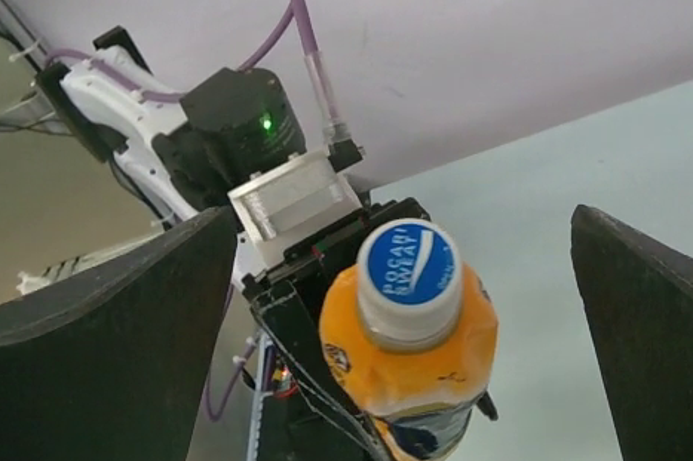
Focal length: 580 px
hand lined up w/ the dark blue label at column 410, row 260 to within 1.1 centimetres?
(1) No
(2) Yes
1

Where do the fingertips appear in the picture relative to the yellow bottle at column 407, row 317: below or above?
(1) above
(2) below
1

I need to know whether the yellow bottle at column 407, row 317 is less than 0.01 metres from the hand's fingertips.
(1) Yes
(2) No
2

